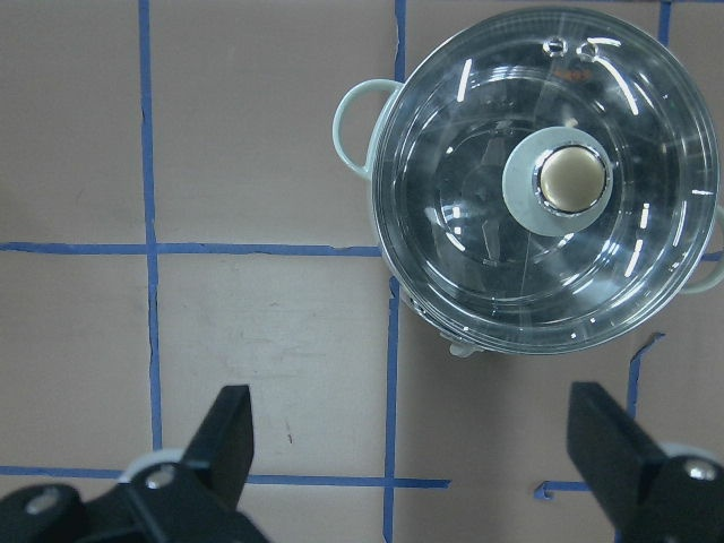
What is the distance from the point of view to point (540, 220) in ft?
1.073

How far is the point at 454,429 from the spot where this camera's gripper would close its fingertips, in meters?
0.402

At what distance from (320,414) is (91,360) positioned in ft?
0.781

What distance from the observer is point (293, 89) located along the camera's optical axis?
498mm

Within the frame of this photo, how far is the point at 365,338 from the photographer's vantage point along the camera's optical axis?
0.526m

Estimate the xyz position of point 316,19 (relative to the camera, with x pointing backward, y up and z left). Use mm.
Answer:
(-490, 231, 51)

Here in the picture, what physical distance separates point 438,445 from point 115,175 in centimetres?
41.4

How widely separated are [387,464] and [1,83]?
0.528 metres

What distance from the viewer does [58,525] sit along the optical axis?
0.088 m

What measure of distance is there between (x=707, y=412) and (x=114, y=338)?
59.9 centimetres

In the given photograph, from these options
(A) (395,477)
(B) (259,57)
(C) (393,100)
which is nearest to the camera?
(C) (393,100)

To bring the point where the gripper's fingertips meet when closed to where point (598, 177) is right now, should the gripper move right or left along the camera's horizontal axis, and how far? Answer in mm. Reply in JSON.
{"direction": "right", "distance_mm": 121}

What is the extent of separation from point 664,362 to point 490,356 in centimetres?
17.2

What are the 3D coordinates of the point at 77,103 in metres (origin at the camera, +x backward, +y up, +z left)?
(-0.502, 0.158, 0.279)

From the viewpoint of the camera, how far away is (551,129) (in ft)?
1.082

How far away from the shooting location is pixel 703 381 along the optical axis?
52.5 centimetres

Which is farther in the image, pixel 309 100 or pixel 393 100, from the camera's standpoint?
pixel 309 100

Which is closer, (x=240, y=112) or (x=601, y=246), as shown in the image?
(x=601, y=246)

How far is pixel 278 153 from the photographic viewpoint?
0.505 m

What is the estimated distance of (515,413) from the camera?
533 millimetres

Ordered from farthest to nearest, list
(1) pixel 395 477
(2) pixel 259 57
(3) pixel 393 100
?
(1) pixel 395 477
(2) pixel 259 57
(3) pixel 393 100

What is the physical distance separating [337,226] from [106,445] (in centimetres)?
32.8

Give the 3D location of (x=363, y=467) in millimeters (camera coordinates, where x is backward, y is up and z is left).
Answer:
(-542, -203, 8)

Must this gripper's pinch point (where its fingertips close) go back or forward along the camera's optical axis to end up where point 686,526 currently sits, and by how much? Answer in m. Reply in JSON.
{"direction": "back", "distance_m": 0.081}

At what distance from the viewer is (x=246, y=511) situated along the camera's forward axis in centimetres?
55.0

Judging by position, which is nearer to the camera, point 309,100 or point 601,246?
point 601,246

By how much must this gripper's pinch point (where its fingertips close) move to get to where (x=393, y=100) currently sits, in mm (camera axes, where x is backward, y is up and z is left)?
(-213, 158, -4)
